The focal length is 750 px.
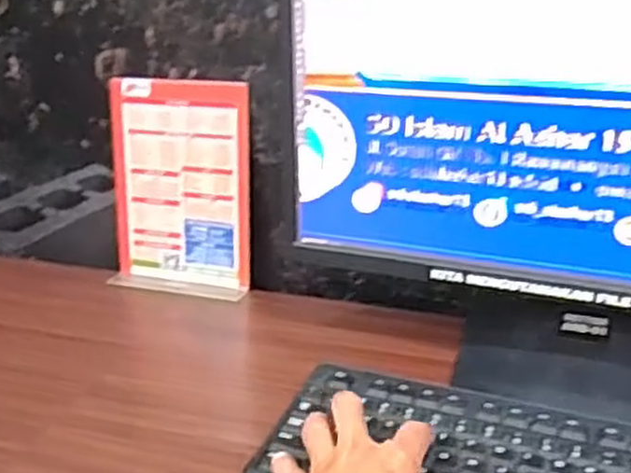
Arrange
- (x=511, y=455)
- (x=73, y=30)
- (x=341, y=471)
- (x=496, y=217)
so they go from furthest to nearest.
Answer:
(x=73, y=30) > (x=496, y=217) > (x=511, y=455) > (x=341, y=471)

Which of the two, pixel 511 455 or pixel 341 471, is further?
pixel 511 455

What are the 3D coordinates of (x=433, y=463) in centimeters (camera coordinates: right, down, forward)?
(7.8, 15.0, 49.7)

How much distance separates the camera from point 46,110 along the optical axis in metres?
0.80

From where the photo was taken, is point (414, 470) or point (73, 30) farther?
point (73, 30)

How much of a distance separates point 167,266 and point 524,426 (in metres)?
0.42

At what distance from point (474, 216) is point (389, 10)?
0.555 feet

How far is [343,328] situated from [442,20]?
305mm

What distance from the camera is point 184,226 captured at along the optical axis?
775 millimetres

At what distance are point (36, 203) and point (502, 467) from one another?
60.2 cm

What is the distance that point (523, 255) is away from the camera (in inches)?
22.91

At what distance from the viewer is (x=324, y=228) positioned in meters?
0.64

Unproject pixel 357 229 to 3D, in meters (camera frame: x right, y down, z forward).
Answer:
(0.035, -0.006, 0.625)

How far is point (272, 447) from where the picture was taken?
517mm

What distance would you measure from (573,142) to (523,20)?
0.09 meters

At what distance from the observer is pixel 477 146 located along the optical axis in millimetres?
567

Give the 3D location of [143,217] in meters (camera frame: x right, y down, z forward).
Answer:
(-0.183, -0.020, 0.790)

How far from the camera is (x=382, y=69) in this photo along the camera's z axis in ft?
1.89

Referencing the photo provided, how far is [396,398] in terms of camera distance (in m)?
0.56

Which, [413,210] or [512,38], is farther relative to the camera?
[413,210]

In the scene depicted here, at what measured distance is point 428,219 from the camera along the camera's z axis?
23.70 inches

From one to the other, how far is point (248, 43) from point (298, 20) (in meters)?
0.13

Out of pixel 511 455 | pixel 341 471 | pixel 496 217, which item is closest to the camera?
pixel 341 471
